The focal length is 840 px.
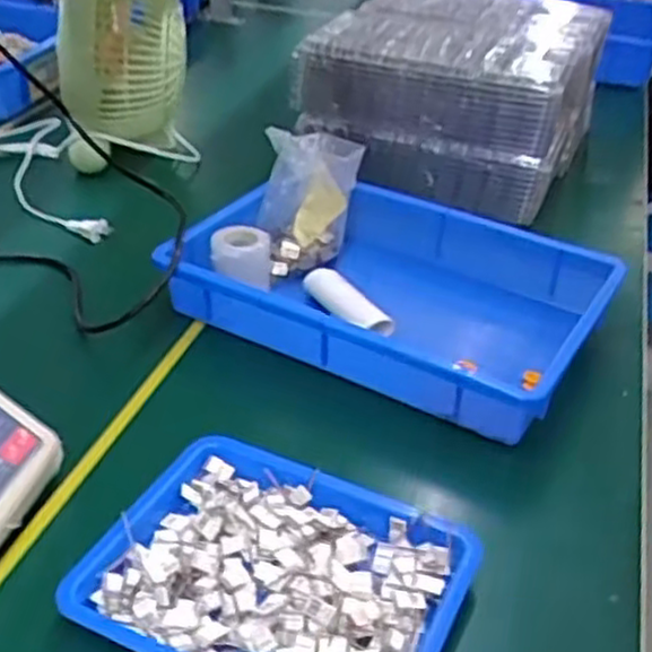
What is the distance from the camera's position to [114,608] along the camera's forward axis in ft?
1.64

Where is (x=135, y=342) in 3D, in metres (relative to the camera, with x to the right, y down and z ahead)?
(-0.182, 0.016, 0.800)

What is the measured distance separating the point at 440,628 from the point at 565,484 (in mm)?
191

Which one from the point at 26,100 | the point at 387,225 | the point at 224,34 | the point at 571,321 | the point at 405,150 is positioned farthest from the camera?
the point at 224,34

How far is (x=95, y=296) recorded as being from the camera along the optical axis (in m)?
0.89

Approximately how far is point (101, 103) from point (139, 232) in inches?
7.78

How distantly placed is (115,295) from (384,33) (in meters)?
0.43

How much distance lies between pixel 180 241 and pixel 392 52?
0.35 meters

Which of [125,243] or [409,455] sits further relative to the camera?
[125,243]

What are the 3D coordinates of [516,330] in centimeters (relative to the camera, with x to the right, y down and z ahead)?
(17.7, 0.4, 77.4)

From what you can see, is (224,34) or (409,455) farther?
(224,34)

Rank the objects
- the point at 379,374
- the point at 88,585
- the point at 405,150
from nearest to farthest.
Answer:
the point at 88,585 < the point at 379,374 < the point at 405,150

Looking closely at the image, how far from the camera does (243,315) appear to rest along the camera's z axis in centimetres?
72.3

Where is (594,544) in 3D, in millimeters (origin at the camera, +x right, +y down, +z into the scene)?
(187, 152, 576)

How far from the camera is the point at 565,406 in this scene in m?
0.70

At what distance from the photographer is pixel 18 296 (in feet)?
2.60

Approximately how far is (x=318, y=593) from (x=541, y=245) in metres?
0.42

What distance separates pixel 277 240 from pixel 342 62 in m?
0.24

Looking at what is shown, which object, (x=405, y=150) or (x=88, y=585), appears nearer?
(x=88, y=585)

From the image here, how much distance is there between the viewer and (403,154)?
0.95 m

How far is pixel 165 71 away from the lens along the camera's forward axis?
3.175ft

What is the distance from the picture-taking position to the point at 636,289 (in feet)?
2.54

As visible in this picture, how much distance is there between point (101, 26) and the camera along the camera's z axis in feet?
3.12
